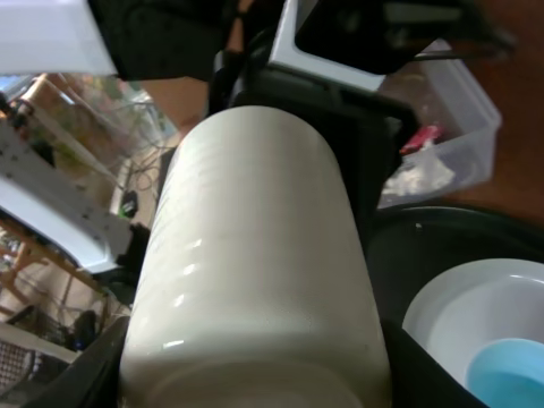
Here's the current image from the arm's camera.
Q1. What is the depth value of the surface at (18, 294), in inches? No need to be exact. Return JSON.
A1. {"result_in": 76}

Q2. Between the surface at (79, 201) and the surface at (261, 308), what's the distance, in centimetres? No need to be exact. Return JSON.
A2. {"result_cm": 39}

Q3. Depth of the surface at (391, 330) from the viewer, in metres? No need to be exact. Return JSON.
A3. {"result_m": 0.09}

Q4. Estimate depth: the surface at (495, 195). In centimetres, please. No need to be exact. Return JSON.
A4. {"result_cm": 46}

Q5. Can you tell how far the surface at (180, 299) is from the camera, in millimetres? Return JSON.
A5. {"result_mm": 73}

